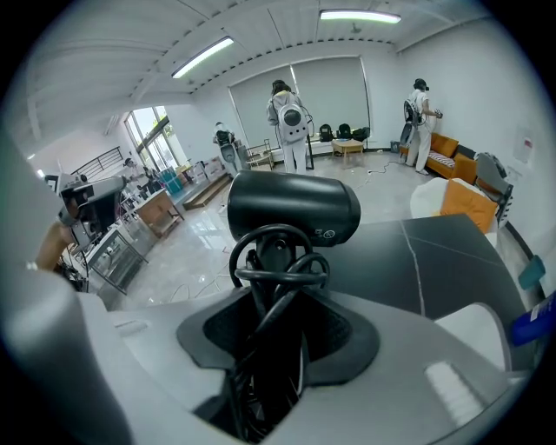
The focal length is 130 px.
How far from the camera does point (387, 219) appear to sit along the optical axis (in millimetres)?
1120

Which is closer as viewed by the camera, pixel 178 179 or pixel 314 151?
pixel 314 151

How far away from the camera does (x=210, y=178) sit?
3733mm

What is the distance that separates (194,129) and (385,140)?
578.1cm

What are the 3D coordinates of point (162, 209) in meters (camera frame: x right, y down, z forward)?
(-2.215, -0.245, 2.056)

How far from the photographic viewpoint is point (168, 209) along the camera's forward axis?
218.3 centimetres

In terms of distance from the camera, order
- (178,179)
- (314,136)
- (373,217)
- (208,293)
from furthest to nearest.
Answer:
(178,179), (314,136), (373,217), (208,293)

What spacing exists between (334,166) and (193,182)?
4.42 metres

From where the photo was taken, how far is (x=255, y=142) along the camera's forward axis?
360.8cm

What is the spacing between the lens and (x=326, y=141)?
3.06 metres

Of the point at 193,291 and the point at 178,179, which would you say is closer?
the point at 193,291

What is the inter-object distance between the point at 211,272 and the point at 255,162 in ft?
8.61

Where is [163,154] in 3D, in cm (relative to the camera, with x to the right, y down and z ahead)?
(-493.7, -294.6, 430.0)

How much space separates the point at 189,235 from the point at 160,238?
1031 millimetres

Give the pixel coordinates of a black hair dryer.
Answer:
(294,207)

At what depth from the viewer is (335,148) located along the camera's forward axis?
2.43m

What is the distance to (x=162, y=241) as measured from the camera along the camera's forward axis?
2.10 m

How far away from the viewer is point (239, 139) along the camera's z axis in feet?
10.95
